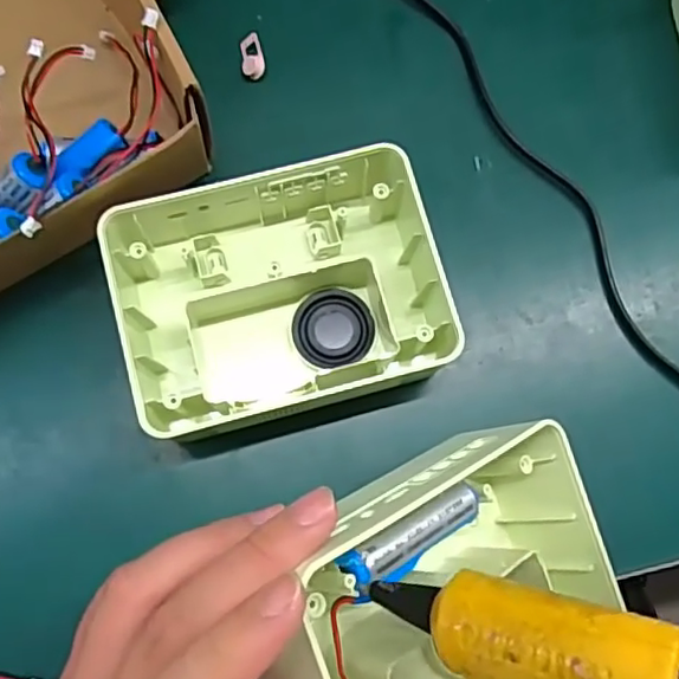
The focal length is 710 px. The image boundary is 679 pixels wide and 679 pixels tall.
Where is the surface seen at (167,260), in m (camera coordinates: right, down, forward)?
(-0.087, -0.040, 0.359)

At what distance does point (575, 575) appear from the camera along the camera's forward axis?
0.301 meters

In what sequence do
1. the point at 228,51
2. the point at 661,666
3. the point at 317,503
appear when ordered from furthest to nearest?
the point at 228,51 > the point at 317,503 > the point at 661,666

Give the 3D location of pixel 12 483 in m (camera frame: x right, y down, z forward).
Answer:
(-0.152, 0.067, 0.331)

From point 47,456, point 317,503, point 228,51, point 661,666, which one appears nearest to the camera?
point 661,666

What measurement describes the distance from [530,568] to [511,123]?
227 millimetres

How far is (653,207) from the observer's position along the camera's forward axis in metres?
0.370

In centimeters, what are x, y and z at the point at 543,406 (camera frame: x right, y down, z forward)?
(10.0, 3.3, 35.1)

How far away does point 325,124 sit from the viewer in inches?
14.98

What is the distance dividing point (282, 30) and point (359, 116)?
6.3cm

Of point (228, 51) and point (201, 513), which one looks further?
point (228, 51)

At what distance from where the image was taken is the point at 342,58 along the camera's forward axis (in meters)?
0.386

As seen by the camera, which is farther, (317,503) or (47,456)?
(47,456)

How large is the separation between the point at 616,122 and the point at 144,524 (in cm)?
31.7

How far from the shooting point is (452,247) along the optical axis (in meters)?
0.365

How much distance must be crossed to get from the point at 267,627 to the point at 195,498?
16.5 cm

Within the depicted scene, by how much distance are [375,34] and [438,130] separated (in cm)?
6.4

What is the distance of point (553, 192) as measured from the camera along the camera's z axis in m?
0.370

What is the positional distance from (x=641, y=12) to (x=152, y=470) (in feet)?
1.181

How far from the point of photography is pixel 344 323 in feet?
1.130

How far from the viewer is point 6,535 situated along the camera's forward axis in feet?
1.071

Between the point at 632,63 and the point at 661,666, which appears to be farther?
the point at 632,63

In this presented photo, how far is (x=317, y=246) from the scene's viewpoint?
35.2 centimetres
